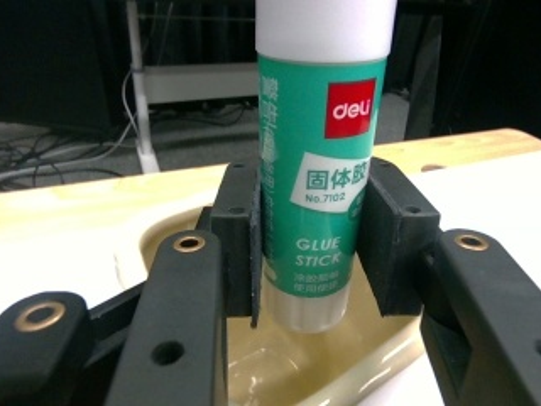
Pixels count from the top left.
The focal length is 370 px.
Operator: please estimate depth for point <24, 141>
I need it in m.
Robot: 1.72 meters
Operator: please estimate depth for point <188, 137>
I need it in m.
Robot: 1.87 meters
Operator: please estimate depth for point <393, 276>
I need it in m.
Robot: 0.08 meters
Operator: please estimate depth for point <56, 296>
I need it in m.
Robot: 0.06 meters
